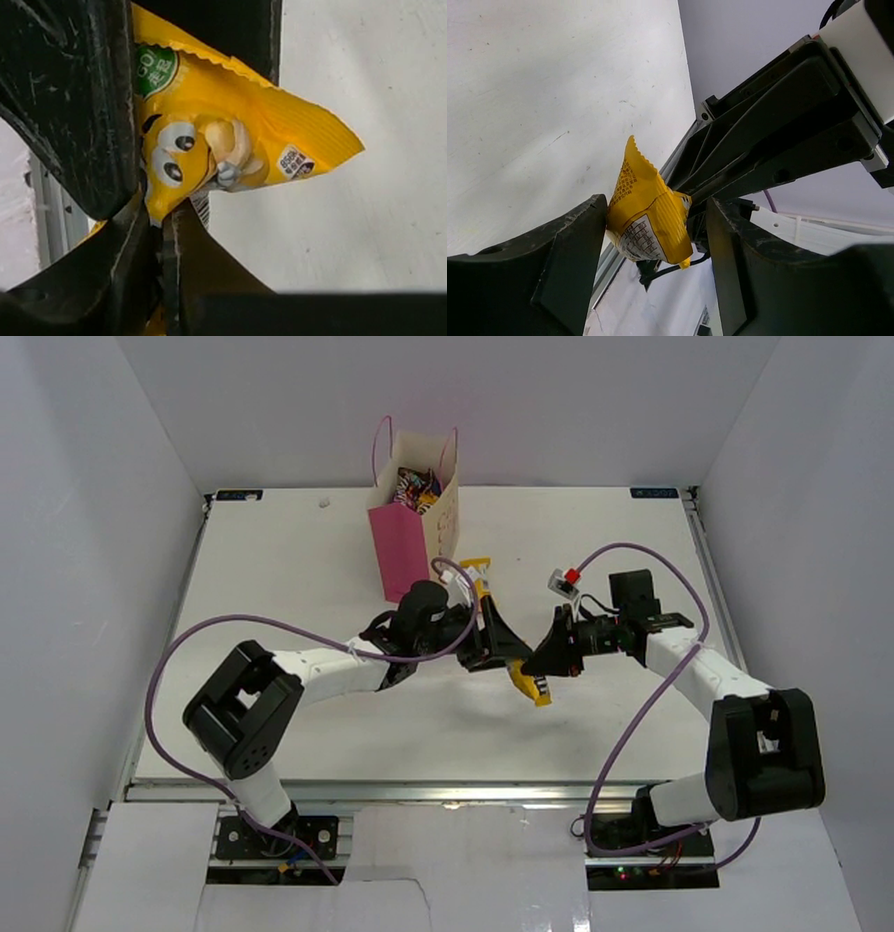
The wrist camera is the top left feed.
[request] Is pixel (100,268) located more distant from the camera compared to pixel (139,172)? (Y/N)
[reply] N
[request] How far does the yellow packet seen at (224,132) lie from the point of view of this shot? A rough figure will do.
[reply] It's 12 centimeters away.
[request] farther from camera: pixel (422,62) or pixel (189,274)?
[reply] Looks like pixel (422,62).
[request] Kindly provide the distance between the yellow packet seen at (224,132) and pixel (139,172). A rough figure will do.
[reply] My estimate is 2 centimeters.
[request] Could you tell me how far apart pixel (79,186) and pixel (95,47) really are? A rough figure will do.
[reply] Best guess: 3 centimeters.
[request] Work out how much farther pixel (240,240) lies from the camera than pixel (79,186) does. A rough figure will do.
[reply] 17 centimeters.
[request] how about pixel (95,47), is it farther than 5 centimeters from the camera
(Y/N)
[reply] Y
